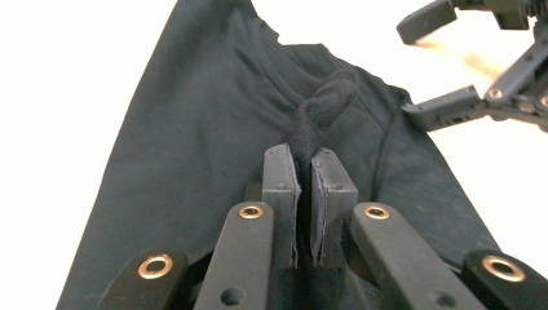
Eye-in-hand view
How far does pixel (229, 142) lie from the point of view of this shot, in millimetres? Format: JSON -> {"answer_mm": 179}
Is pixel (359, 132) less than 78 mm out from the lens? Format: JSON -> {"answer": false}
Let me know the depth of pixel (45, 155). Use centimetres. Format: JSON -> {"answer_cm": 17.3}
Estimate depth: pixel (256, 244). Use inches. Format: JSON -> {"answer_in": 2.4}
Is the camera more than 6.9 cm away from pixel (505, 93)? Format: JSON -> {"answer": true}
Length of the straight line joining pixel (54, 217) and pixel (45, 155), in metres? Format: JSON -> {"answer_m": 0.044}
